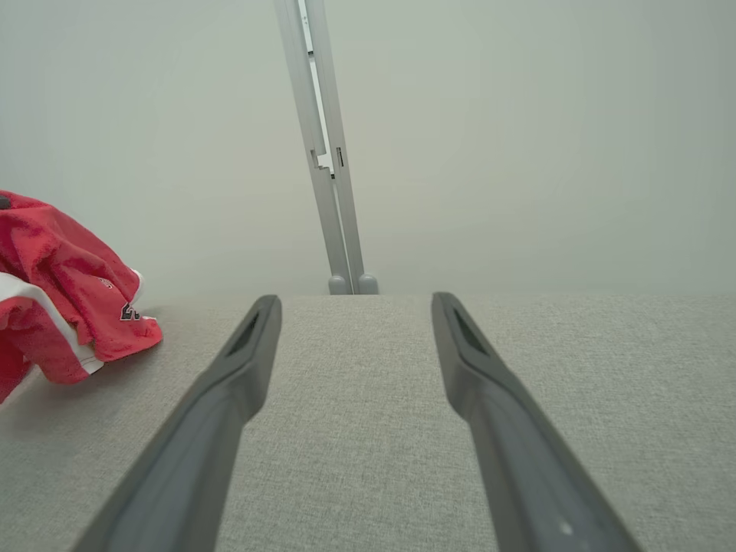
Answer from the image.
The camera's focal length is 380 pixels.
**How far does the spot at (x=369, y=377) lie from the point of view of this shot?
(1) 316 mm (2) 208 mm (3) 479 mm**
(1) 316 mm

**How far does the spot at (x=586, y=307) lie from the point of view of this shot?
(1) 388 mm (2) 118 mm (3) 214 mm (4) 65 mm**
(1) 388 mm

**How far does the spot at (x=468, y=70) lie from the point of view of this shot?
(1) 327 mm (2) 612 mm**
(2) 612 mm

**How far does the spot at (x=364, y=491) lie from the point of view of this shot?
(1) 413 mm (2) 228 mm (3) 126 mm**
(2) 228 mm

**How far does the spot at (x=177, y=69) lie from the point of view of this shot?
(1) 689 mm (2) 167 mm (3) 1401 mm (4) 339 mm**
(1) 689 mm

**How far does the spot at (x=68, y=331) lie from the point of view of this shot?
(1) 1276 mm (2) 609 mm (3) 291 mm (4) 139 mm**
(3) 291 mm

